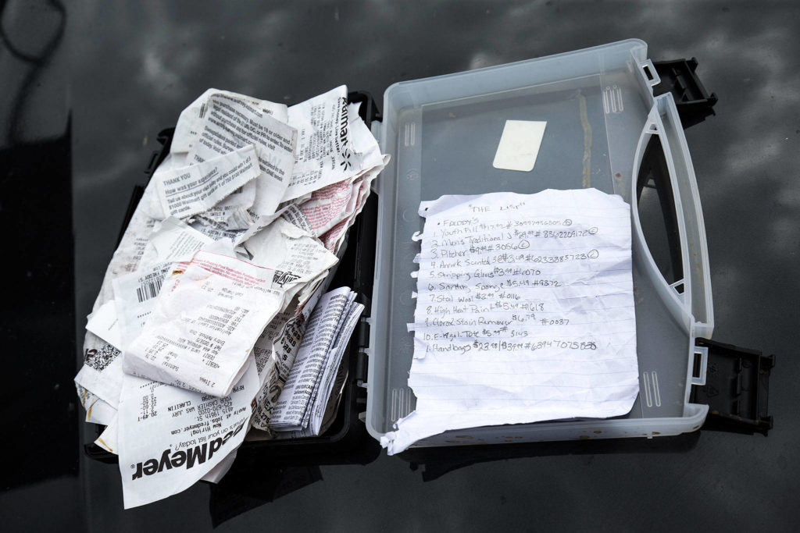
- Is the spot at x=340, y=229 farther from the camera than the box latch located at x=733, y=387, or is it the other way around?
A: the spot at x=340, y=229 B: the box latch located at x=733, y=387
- A
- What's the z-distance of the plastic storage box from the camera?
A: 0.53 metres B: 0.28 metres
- A
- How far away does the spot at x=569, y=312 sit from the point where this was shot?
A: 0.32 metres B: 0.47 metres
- B
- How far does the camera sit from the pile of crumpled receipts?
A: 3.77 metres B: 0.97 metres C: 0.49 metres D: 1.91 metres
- C
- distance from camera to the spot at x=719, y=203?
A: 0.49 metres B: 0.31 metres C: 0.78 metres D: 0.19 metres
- A
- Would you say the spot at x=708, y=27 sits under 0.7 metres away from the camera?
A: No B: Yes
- B
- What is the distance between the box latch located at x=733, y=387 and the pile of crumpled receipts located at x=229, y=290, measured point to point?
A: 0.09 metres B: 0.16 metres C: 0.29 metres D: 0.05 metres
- C
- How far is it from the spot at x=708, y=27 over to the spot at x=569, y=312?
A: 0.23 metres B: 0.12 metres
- A
